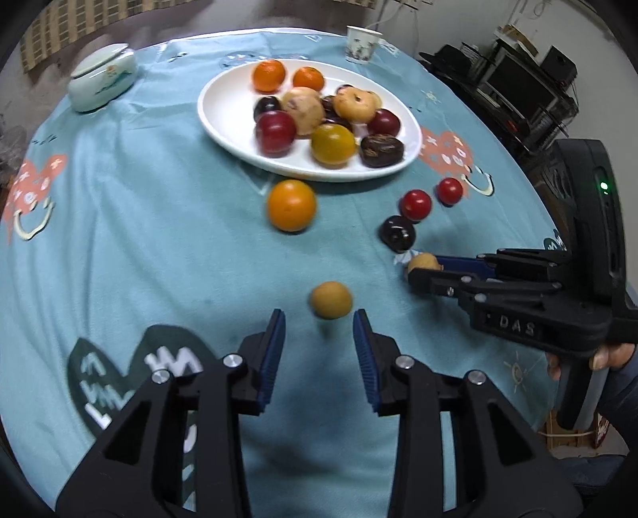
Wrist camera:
Question: Can you see whether the spot at (186, 320) or the spot at (172, 125) is farther from the camera?
Answer: spot at (172, 125)

Question: What depth does the camera see the spot at (371, 372) at (centimetres)? Leave out the unit.
Answer: 8.1

Question: How far is the spot at (382, 148) from me, looking through this camera (centimetres)? Leave out the unit.
Answer: 21.3

Question: the spot at (435, 362) further than 10 centimeters from cam
Answer: Yes.

Question: Tell me the distance between the camera and the spot at (415, 138). [centimetres] Leave out the unit.
Answer: 24.2

Question: In three-dimensional space, how far apart are the spot at (172, 125) and the spot at (371, 372) (centimetres)? Leave out the unit.
Answer: 29.5

